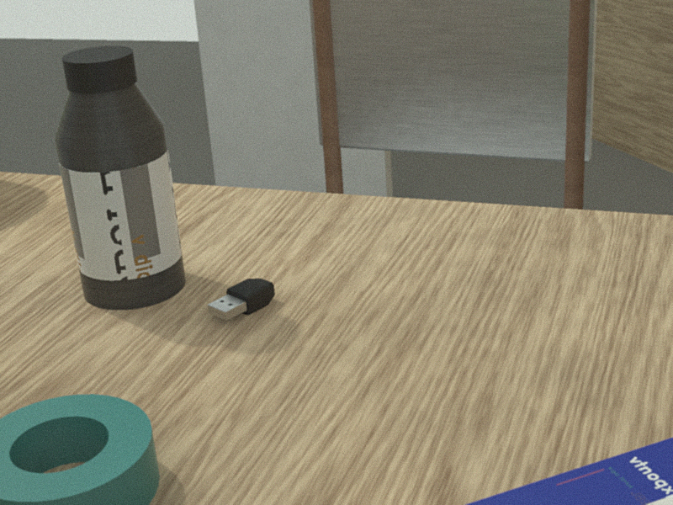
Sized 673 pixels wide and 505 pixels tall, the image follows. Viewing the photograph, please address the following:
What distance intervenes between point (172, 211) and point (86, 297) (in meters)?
0.06

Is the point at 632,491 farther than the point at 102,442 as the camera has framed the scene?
No

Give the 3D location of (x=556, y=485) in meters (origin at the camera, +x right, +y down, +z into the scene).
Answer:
(0.067, 0.071, 0.319)

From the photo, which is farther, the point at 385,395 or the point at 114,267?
the point at 114,267

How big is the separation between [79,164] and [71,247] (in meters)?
0.10

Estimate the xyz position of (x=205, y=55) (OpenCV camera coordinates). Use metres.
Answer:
(-0.346, -0.520, 2.759)

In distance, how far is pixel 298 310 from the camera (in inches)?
18.03

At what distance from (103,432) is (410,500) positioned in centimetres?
10.5

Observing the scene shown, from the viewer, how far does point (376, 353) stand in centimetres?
42.0

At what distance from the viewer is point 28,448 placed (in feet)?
1.15

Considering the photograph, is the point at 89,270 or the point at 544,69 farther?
the point at 544,69

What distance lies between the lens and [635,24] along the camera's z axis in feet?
10.04

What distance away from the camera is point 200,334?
1.455 feet

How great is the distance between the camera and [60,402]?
0.36 m

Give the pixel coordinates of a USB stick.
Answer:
(243, 299)

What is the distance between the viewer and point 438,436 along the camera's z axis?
1.195ft

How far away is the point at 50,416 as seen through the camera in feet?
1.17

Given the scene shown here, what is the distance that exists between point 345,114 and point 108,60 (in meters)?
1.20
